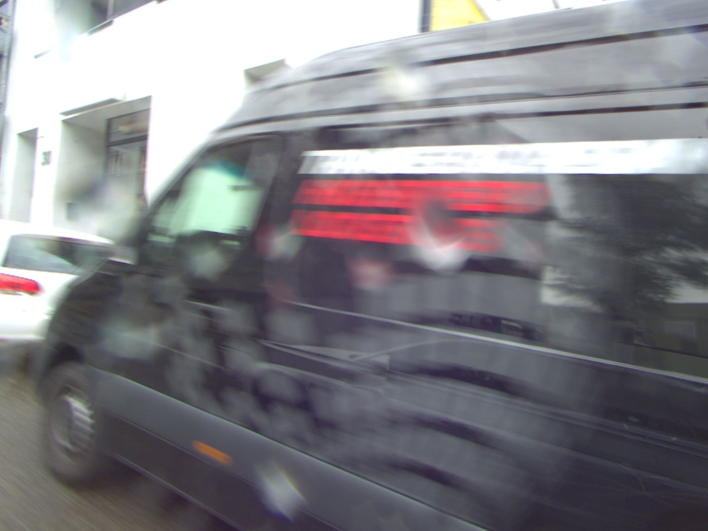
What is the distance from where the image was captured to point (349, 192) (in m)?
2.09

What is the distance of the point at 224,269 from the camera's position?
2467 mm

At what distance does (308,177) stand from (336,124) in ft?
0.87

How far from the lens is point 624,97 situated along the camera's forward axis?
132 centimetres

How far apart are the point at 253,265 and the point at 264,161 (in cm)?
50

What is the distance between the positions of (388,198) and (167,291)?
138 cm

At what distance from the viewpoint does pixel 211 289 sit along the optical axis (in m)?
2.34

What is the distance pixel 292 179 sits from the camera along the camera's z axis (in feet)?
7.55

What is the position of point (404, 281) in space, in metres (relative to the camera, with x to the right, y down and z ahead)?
(0.19, 0.06, 1.83)

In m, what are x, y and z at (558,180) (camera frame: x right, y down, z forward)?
(0.65, -0.26, 1.49)

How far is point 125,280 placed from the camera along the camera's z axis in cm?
285

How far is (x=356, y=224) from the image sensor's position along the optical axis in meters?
2.04

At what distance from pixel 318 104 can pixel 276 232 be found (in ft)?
1.96

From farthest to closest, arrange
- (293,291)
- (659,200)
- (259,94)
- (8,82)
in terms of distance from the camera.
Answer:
1. (8,82)
2. (259,94)
3. (293,291)
4. (659,200)

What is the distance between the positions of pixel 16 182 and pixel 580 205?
1361cm

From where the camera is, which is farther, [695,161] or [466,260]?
[466,260]

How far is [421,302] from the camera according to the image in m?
1.75

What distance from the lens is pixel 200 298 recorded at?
243cm

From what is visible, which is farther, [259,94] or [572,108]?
[259,94]

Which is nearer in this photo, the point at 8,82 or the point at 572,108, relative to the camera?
the point at 572,108

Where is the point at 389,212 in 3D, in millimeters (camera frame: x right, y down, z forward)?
(138, -196, 1866)

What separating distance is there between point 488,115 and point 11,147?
13.5 meters

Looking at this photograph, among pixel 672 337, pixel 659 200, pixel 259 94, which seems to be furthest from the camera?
pixel 259 94
